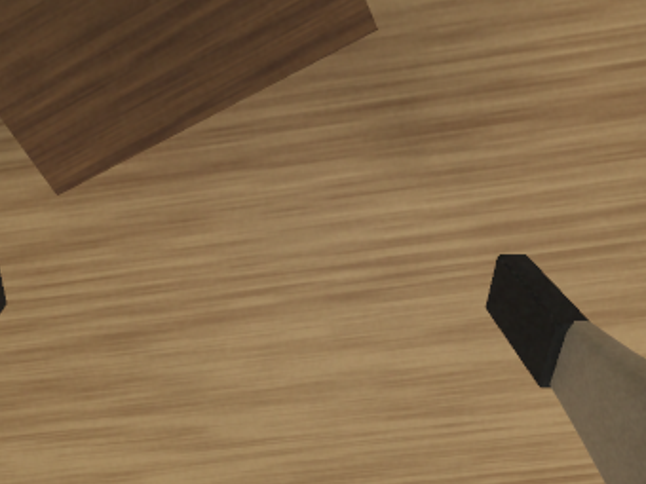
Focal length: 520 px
The direct distance between the block located at <166, 12> and the surface at <168, 251> works out to 74mm.
The actual distance between the surface at <118, 221> and the surface at <162, 433> is close to 83mm.
Of the surface at <162, 433> and the block located at <166, 12>, the one in front from the camera's view is the block located at <166, 12>.
The z-distance from the camera to the surface at <206, 219> is 148mm.
Relative to the camera, the surface at <257, 424> sits at a depth of 186mm.
By my estimate, the surface at <118, 221> is 145mm from the camera.
From the lens, the surface at <168, 251> is about 151mm away.
The camera sees the surface at <481, 371> at a depth of 184mm.
